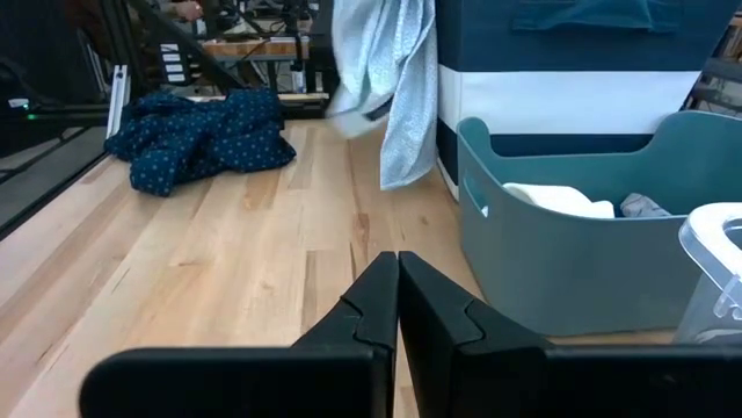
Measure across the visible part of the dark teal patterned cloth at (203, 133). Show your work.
Physical size: about 25.4 cm
Edges: (116, 156), (281, 113)
Size in the image = sqrt((281 - 116)^2 + (156 - 113)^2) = 171 px
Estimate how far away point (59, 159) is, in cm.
56.6
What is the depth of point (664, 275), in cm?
23.7
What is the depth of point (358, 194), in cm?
47.0
